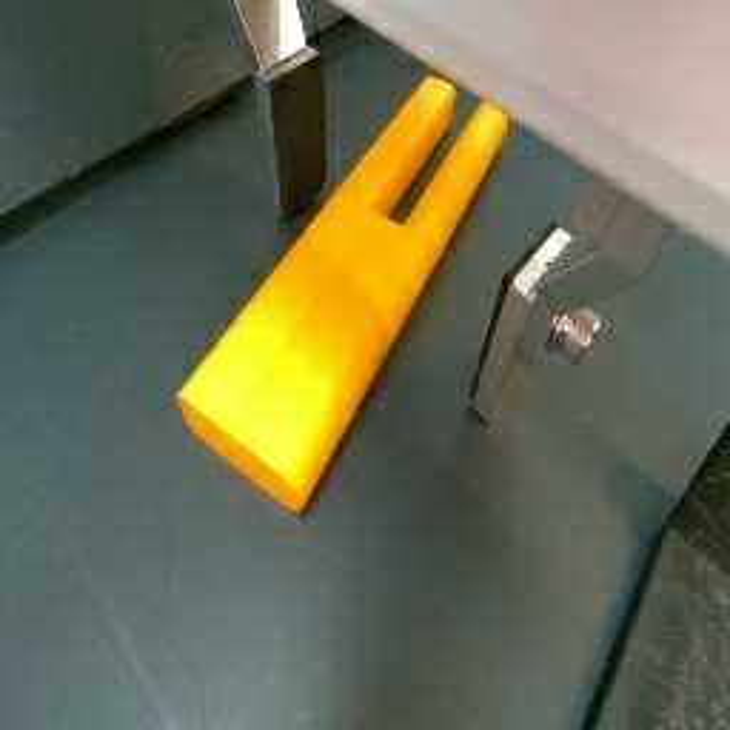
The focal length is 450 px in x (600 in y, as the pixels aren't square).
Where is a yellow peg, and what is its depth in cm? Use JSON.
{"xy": [278, 394], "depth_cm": 11.4}
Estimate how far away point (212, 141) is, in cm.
19.5
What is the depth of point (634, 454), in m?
0.124
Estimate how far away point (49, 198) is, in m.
0.168
